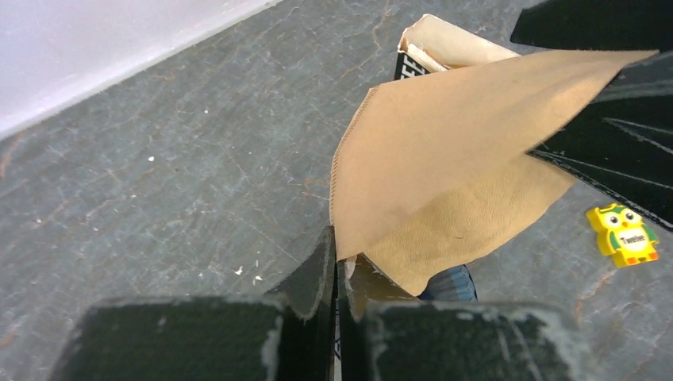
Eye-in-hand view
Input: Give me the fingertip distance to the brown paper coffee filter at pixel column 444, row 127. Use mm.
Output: Close to 66 mm.
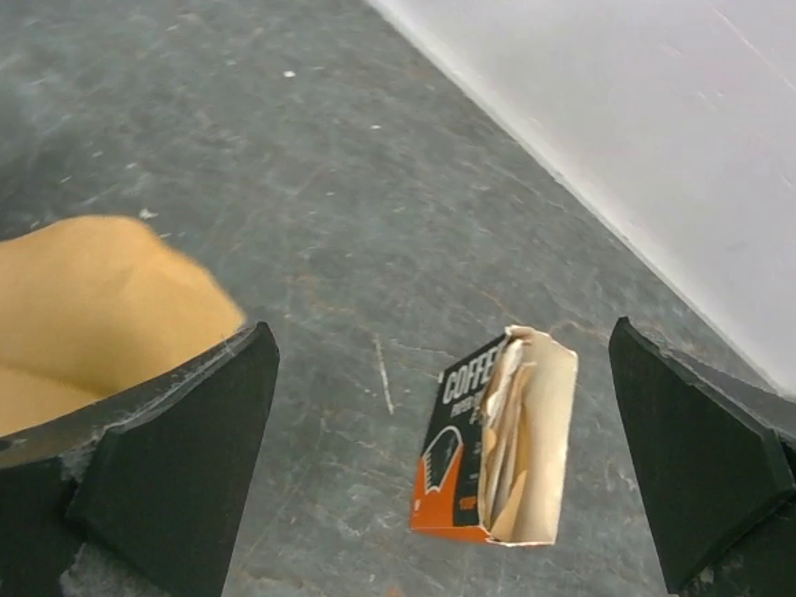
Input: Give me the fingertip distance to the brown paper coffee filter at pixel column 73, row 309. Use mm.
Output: Close to 195 mm.
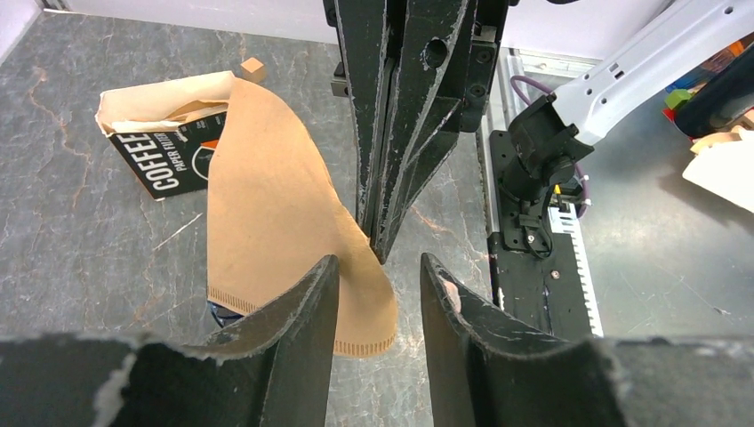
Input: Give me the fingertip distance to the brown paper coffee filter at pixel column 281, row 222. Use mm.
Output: Close to 51 mm.
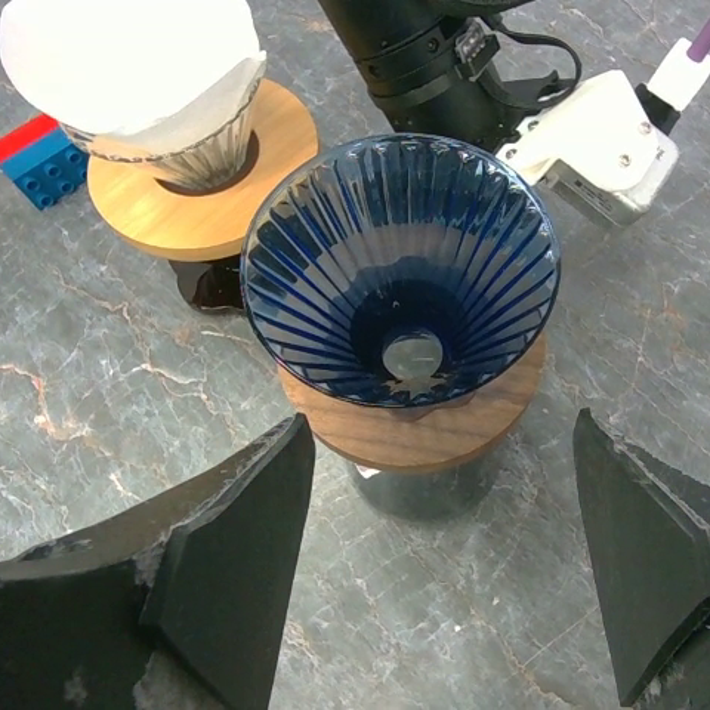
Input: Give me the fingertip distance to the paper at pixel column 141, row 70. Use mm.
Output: Close to 207 mm.
